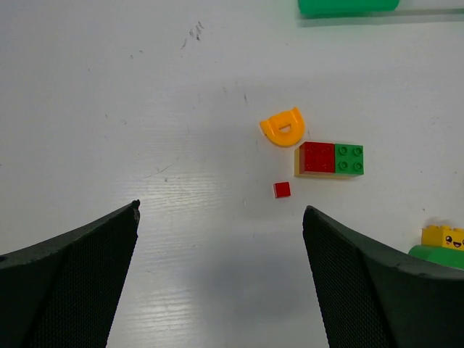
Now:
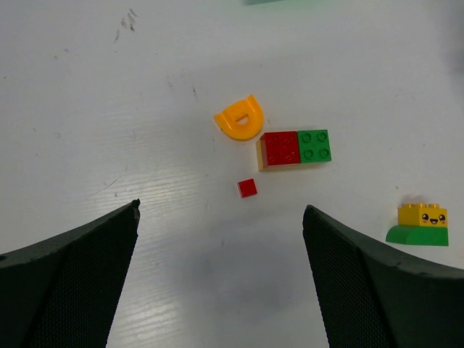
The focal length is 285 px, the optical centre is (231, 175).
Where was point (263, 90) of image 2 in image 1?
[307, 104]
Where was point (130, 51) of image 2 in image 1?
[193, 57]
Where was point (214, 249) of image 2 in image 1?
[245, 240]
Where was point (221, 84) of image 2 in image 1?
[269, 94]
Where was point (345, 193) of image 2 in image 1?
[372, 208]
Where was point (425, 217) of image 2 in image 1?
[449, 239]
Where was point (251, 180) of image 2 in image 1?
[287, 183]
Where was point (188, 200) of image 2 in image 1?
[228, 193]
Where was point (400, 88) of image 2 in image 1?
[437, 117]
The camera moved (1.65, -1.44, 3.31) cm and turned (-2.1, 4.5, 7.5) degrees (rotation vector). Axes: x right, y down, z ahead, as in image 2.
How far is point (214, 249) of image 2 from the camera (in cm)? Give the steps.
Same point in image 1: (245, 240)
Lens distortion: small
Corrected for the turn = (245, 240) rotated by (2.1, -4.5, -7.5) degrees = (230, 228)
Disparity in y = 228 - 249 = -21 px
Pixels from centre = 228 - 175 = 53 px
Depth = (focal length × move down - pixels from centre × move ahead) / disparity = (285 × (-1.44) - 53 × 3.31) / (-21) = (-410.4 - 175.43) / (-21) = -585.83 / (-21) = 27.9 cm
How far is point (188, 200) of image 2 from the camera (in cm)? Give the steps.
Same point in image 1: (228, 193)
Lens distortion: small
Corrected for the turn = (228, 193) rotated by (2.1, -4.5, -7.5) degrees = (207, 184)
Disparity in x = 207 - 188 = 19 px
Pixels from centre = 207 - 231 = -24 px
Depth = (focal length × move right - pixels from centre × move ahead) / disparity = (285 × 1.65 - (-24) × 3.31) / 19 = (470.25 - (-79.44)) / 19 = 549.69 / 19 = 28.9 cm
